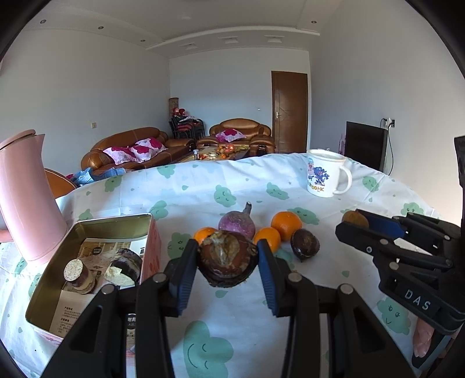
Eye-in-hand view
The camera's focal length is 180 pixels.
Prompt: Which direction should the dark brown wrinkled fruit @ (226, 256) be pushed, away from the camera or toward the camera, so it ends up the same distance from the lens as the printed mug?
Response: away from the camera

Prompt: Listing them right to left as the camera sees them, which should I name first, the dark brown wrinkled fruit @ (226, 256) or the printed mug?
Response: the printed mug

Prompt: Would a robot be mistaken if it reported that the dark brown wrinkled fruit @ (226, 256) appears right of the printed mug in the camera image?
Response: yes

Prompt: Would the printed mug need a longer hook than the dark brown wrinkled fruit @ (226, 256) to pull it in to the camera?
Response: yes

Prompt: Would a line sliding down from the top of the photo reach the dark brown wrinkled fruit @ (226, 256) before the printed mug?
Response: no

